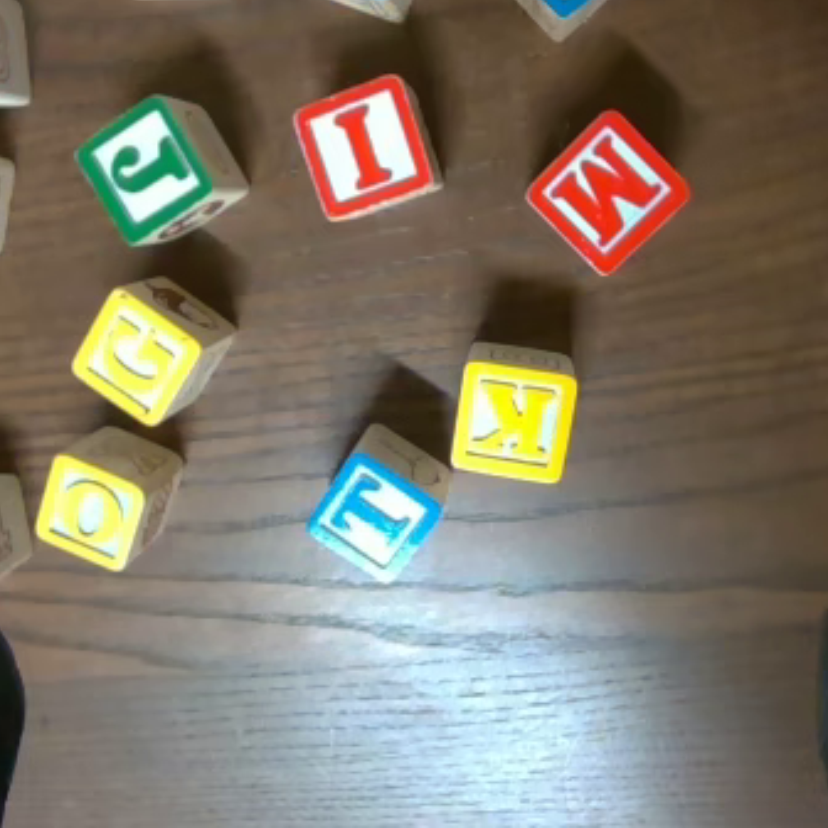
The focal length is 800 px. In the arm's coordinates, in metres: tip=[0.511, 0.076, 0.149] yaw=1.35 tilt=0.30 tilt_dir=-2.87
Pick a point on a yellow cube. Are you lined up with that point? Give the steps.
Yellow cube: pixel (158, 338)
Where the gripper would land: (469, 433)
Gap right in the picture ≈ -0.086 m
Gap up in the picture ≈ 0.024 m
Picture right, in the arm's axes = (cos(yaw), sin(yaw)) = (cos(1.35), sin(1.35)) = (0.219, 0.976)
Picture up, in the arm's axes = (-sin(yaw), cos(yaw)) = (-0.976, 0.219)
Move = gap right × picture right + gap up × picture up = -0.086 × (0.219, 0.976) + 0.024 × (-0.976, 0.219) = (-0.042, -0.079) m
New position = tip + move = (0.511, 0.076) + (-0.042, -0.079) = (0.469, -0.003) m
Length of the move = √((-0.042)² + (-0.079)²) = 0.089 m
Lined up (within 0.02 m)? 0.089 ≥ 0.02, so no
